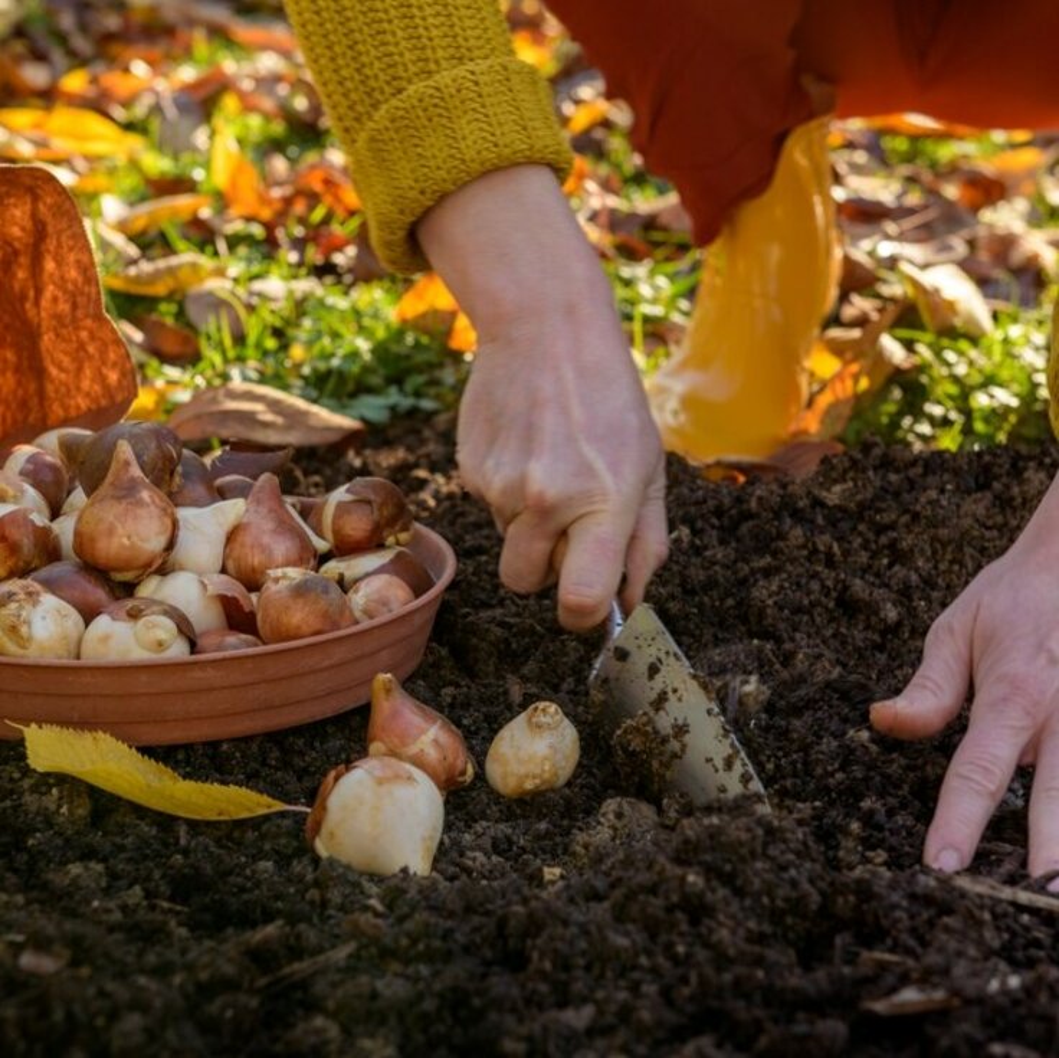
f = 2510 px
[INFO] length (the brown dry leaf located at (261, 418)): 0.10 m.
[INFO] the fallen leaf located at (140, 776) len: 0.11 m.
